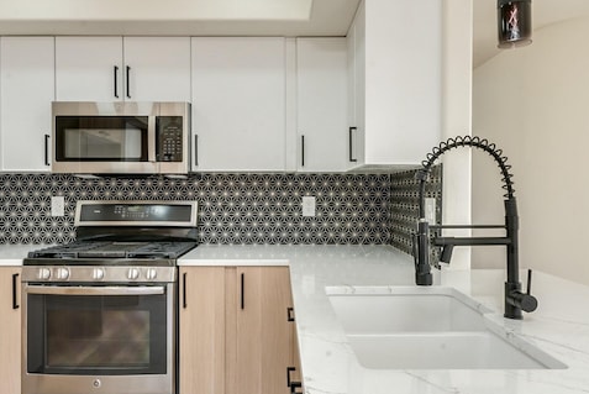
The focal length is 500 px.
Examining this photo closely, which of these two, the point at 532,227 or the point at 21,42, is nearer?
the point at 21,42

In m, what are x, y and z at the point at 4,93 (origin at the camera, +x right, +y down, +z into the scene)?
(-1.58, -0.57, 2.72)

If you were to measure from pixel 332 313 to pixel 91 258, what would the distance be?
1472 mm

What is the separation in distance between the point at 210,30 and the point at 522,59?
2.81m

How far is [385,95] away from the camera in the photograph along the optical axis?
2128 millimetres

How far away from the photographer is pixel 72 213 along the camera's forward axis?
2.95 metres

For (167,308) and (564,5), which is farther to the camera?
(564,5)

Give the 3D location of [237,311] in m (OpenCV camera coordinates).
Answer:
(-0.27, 0.55, 2.41)

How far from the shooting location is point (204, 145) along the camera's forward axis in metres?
2.73

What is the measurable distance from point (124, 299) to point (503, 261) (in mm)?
3455

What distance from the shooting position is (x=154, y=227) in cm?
292

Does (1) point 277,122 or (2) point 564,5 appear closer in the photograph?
(1) point 277,122

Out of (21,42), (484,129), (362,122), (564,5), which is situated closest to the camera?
(362,122)

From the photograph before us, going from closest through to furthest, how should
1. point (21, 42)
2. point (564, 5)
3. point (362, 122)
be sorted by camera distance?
point (362, 122) → point (21, 42) → point (564, 5)

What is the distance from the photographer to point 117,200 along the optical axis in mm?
2942

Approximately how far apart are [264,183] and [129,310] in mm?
1086

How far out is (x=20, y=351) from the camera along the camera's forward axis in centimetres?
236

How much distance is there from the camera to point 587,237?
3.76 metres

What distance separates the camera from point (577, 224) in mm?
3801

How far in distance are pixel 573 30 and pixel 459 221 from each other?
262 cm

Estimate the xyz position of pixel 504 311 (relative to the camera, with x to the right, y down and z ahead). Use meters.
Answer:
(0.53, 0.29, 1.27)

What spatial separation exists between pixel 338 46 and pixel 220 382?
6.09ft

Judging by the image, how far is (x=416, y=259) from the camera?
150 cm
